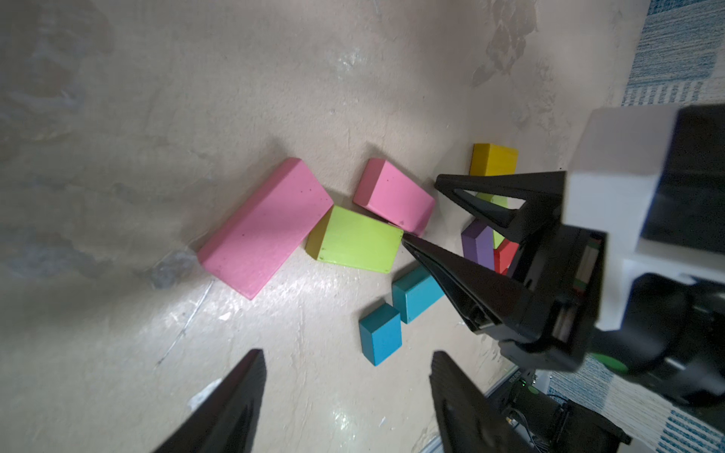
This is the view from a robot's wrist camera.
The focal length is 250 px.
* **direct distance point [508, 322]–the yellow block seen at [494, 158]:** 13.5 cm
* **direct distance the tabletop seen at [157, 118]–the pink block seen at [266, 227]:** 5.3 cm
* **direct distance point [584, 67]–the lime block seen at [357, 244]:** 39.2 cm
* **direct distance point [434, 87]–point [80, 208]:** 18.7 cm
